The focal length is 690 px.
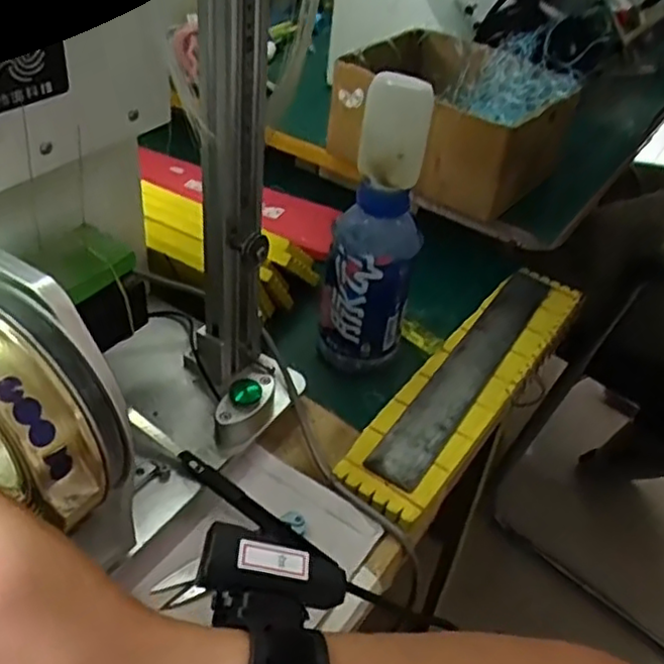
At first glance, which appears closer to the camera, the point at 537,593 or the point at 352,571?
the point at 352,571

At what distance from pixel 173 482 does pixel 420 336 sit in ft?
0.845

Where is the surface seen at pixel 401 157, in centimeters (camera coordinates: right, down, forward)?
(4.8, -12.0, 47.8)

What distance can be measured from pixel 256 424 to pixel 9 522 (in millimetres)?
233

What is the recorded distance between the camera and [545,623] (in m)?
1.157

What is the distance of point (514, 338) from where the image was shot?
62.1 centimetres

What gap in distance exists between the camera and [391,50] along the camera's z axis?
0.698m

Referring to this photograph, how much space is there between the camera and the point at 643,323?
901 mm

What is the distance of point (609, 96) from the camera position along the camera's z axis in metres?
0.924

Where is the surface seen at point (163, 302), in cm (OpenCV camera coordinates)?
(-14.4, -2.6, 59.7)

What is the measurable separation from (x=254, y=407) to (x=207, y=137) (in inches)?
7.28

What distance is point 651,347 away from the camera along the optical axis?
924mm

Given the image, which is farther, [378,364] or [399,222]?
[378,364]

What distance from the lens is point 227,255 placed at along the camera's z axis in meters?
0.465

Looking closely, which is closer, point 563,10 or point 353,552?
point 353,552

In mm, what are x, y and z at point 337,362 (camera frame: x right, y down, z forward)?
(5, 26, 584)

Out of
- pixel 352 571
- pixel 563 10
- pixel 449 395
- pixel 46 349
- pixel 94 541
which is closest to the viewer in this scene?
pixel 46 349

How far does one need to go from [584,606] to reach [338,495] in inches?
33.36

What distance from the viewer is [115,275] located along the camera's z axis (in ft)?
1.474

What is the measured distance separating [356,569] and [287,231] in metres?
0.391

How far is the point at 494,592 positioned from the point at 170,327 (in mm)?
879

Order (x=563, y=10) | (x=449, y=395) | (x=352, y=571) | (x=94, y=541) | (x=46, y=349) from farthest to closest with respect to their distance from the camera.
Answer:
(x=563, y=10) → (x=449, y=395) → (x=352, y=571) → (x=94, y=541) → (x=46, y=349)

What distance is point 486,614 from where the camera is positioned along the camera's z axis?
120.6 cm
